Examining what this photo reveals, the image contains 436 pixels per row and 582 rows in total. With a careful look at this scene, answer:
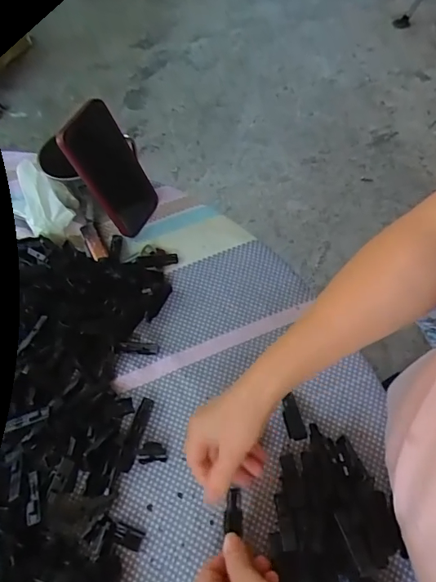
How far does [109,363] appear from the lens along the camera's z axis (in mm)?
508

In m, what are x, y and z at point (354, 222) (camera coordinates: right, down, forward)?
(0.479, -0.239, 1.610)

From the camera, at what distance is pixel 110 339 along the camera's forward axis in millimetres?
520

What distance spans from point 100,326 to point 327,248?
116.6 cm

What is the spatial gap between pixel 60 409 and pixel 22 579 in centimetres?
14.9

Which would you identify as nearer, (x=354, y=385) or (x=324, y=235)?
(x=354, y=385)

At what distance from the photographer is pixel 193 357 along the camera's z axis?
1.691 ft

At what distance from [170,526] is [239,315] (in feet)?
0.760

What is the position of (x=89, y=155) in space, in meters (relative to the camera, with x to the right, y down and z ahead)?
(-0.148, -0.156, 0.529)

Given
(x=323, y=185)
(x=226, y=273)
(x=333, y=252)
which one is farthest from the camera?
(x=323, y=185)

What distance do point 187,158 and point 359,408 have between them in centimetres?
151.9

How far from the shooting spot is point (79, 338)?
20.02 inches

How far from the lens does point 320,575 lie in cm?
38.9

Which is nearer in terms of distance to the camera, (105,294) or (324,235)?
(105,294)

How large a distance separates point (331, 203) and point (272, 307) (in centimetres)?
122.5

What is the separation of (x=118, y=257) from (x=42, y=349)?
0.155 metres

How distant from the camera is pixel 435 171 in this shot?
1681 millimetres

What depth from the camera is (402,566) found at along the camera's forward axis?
404 millimetres

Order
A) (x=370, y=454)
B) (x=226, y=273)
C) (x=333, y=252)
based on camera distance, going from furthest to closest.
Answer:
1. (x=333, y=252)
2. (x=226, y=273)
3. (x=370, y=454)

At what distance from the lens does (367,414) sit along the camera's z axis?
0.477 m

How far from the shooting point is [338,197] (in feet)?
5.530

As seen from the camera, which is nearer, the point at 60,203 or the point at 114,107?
the point at 60,203

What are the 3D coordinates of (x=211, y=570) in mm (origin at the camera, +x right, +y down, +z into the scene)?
(-6, 234, 386)
